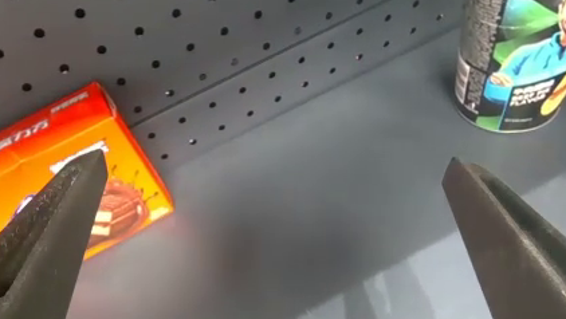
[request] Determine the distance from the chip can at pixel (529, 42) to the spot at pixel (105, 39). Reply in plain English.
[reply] 23.3 centimetres or so.
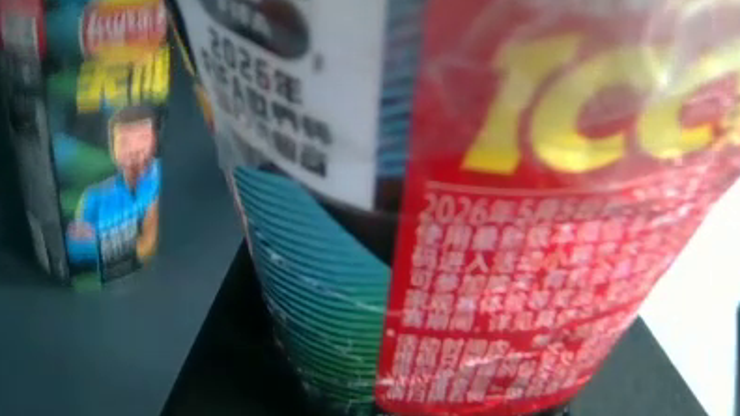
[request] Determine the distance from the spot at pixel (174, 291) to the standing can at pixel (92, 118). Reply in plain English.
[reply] 12.2 centimetres or so.
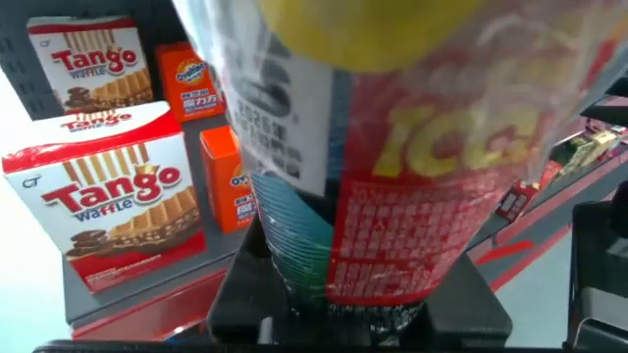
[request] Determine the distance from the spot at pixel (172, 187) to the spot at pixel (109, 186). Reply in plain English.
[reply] 4.2 centimetres or so.
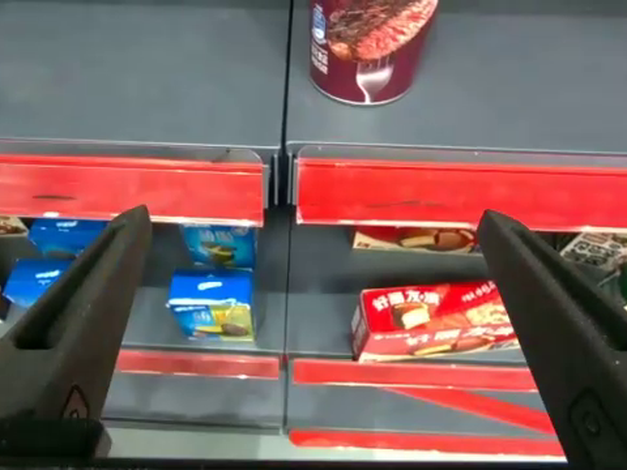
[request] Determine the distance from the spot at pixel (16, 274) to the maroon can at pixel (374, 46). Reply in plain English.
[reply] 46.0 centimetres or so.
